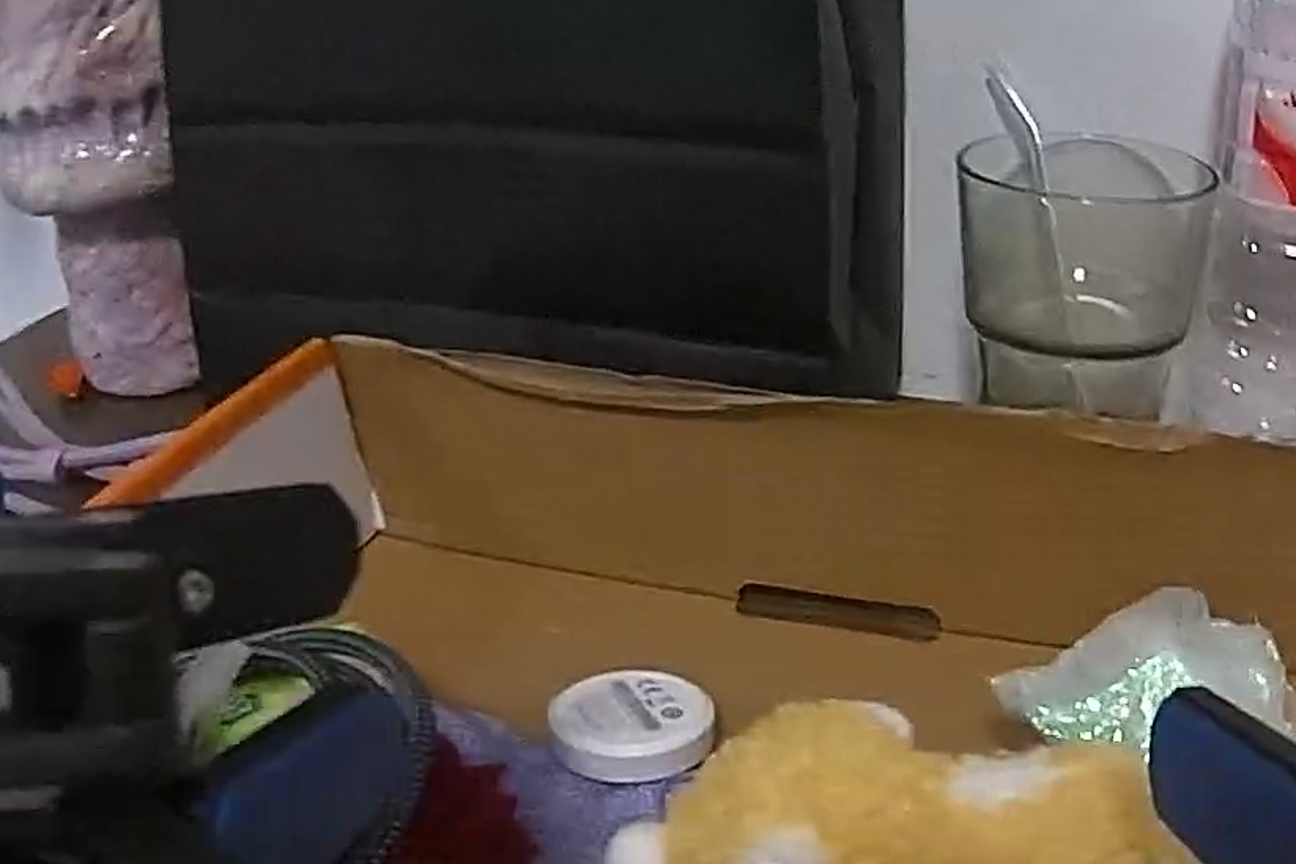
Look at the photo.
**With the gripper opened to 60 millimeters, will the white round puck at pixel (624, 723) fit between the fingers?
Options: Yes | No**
Yes

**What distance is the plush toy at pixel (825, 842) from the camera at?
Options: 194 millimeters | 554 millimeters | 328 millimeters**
194 millimeters

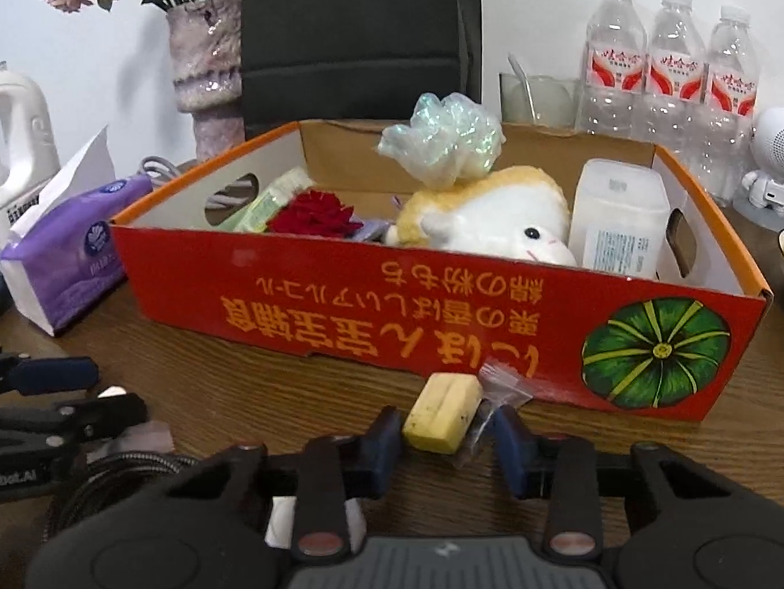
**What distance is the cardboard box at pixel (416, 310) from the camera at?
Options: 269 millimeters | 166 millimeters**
166 millimeters

